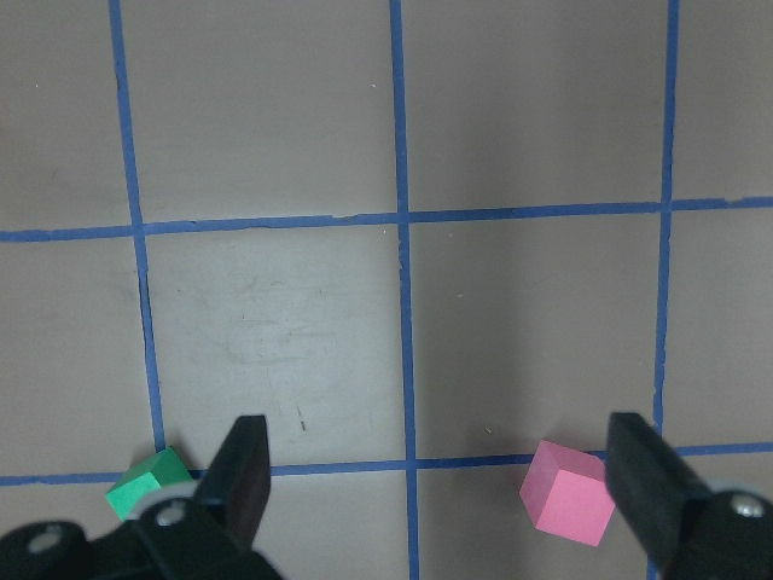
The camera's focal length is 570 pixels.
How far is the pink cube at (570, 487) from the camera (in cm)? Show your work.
Real size: about 8.0 cm
Endpoints: (554, 535), (582, 452)
Size in the image = sqrt((582 - 554)^2 + (535 - 452)^2) = 88 px
Distance = focal length * real size / size in the image = 570 * 8.0 / 88 = 51.8 cm
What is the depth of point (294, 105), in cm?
49.2
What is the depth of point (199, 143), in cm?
49.6
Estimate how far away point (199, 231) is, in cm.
50.8
